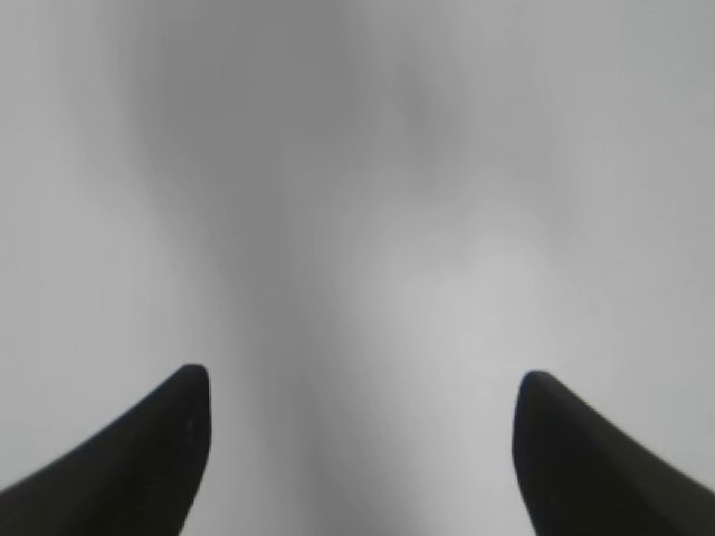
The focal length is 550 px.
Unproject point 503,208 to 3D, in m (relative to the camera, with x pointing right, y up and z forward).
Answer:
(0.055, 0.016, 0.208)

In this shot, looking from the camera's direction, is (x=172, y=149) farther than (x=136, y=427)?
Yes

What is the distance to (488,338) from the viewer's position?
218 millimetres

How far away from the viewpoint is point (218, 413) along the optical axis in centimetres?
23.4

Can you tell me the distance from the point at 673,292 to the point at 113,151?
221 mm

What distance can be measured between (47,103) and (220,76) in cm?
7.0

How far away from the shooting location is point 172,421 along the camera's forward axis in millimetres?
97

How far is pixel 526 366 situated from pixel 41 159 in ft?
0.69

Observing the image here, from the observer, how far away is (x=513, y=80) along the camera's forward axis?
20.0 cm

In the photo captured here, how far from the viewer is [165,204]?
0.22m

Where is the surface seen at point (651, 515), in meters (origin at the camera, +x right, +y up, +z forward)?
(0.038, -0.034, 0.071)

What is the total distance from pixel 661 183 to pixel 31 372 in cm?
26.5

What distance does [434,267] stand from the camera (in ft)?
0.70

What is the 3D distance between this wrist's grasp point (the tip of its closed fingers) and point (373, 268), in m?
0.10

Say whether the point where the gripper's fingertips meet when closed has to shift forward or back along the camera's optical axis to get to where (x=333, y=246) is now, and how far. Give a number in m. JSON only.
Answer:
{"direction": "forward", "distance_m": 0.096}

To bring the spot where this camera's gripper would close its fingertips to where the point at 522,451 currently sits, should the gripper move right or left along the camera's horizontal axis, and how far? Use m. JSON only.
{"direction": "right", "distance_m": 0.032}

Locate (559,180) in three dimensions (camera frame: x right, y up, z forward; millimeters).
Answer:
(75, 26, 205)

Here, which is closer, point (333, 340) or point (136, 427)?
point (136, 427)

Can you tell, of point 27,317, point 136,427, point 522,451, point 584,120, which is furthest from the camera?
point 27,317

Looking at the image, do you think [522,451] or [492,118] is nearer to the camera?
[522,451]

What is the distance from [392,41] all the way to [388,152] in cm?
4.0

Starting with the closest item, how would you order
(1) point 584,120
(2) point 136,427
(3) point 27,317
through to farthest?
(2) point 136,427
(1) point 584,120
(3) point 27,317

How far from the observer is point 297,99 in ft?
0.68

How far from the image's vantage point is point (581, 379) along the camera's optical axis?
21.7 centimetres

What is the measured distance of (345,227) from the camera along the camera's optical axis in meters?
0.21

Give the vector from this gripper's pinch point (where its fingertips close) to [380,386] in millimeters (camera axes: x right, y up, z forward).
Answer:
(7, -24, 105)

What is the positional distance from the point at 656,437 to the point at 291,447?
0.15 meters
